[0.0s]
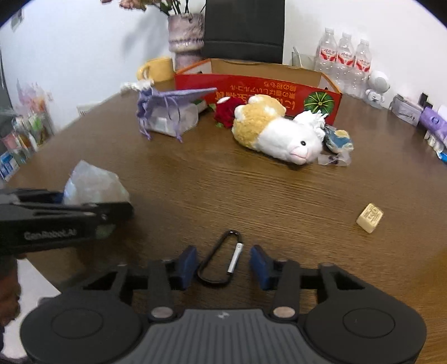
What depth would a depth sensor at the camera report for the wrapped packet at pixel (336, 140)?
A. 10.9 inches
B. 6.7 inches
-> A. 10.9 inches
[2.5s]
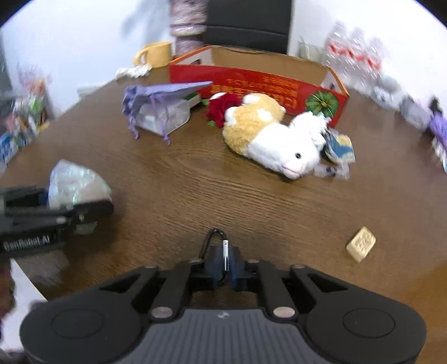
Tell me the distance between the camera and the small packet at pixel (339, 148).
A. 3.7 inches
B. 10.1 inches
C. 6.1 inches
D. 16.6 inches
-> B. 10.1 inches
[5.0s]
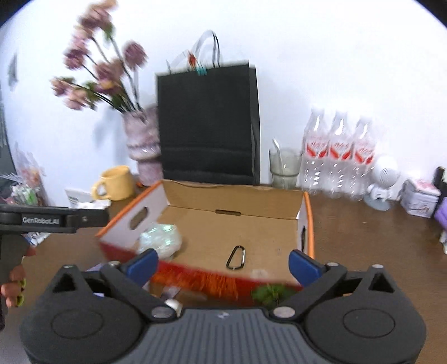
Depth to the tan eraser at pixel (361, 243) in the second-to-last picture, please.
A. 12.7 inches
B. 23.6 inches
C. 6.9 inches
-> C. 6.9 inches
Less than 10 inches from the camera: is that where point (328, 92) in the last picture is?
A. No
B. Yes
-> A. No
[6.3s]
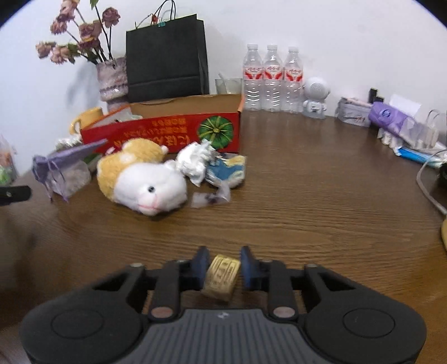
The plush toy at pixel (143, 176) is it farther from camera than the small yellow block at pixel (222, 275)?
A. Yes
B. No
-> A. Yes
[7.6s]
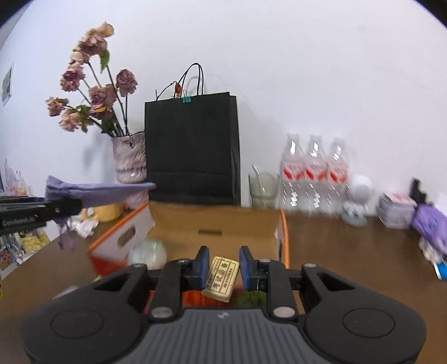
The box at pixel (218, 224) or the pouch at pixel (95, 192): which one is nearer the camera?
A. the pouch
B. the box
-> A. the pouch
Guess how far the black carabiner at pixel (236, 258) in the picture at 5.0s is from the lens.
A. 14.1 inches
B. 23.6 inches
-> A. 14.1 inches
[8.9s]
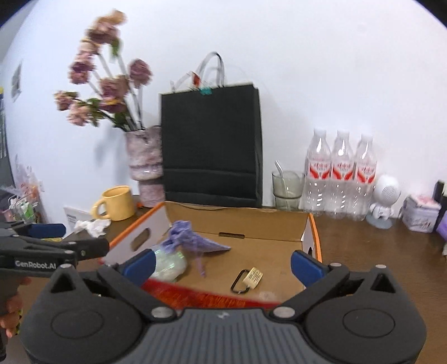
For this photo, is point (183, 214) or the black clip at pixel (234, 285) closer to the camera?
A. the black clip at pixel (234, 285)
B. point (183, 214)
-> A. the black clip at pixel (234, 285)
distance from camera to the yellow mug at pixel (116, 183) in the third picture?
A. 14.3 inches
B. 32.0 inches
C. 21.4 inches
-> C. 21.4 inches
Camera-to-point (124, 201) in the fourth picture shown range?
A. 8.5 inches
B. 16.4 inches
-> A. 8.5 inches
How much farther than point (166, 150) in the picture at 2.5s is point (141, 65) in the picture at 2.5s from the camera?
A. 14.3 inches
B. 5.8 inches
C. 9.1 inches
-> C. 9.1 inches
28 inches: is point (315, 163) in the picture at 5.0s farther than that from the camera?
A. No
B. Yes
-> A. No
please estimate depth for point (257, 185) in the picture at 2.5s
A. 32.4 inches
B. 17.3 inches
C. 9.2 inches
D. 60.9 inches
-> C. 9.2 inches
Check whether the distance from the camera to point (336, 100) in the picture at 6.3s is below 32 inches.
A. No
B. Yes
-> B. Yes
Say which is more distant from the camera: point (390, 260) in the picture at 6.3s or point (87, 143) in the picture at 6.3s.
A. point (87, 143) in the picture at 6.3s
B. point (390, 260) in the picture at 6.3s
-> A. point (87, 143) in the picture at 6.3s
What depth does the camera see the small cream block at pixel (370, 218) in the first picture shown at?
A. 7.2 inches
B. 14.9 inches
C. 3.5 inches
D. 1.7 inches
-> A. 7.2 inches
